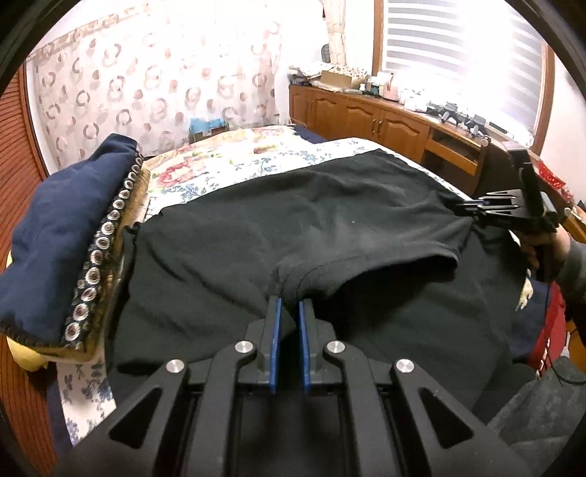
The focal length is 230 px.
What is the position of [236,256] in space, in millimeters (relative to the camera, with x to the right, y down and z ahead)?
(-51, 12, 203)

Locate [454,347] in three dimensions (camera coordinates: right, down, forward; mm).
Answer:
(141, 89, 140)

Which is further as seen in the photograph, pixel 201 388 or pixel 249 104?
pixel 249 104

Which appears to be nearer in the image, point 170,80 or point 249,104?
point 170,80

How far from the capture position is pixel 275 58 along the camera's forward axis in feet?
5.252

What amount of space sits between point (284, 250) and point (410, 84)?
6.167 feet

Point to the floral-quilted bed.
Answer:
[227, 161]

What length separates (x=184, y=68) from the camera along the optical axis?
1.299m

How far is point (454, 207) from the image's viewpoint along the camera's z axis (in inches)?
11.71

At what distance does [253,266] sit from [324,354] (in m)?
0.129

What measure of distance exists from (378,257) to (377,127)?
5.001 ft

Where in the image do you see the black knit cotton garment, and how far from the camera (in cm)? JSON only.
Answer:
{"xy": [293, 220], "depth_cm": 24.8}

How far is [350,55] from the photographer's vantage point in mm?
1529

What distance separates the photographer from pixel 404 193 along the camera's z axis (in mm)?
311

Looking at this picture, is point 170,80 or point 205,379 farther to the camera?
point 170,80

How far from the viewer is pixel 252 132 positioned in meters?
1.324

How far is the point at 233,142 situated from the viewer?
3.975ft

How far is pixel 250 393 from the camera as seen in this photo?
6.4 cm

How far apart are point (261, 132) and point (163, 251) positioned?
1.363m
